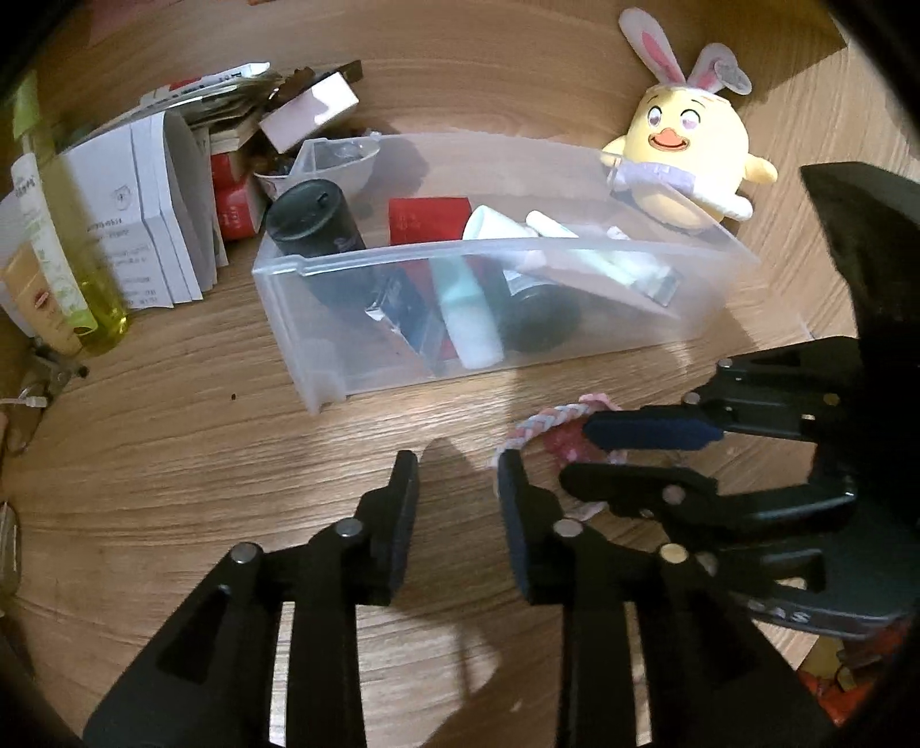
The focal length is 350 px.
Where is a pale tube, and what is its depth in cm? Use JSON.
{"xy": [469, 323], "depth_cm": 13.8}
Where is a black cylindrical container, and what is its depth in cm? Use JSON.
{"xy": [314, 216], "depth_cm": 8.9}
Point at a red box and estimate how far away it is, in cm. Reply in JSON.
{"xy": [426, 219], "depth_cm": 20.8}
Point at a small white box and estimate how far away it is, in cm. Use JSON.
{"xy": [311, 113], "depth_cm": 19.1}
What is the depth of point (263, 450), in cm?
13.4
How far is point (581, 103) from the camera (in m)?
0.303
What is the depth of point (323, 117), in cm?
19.7
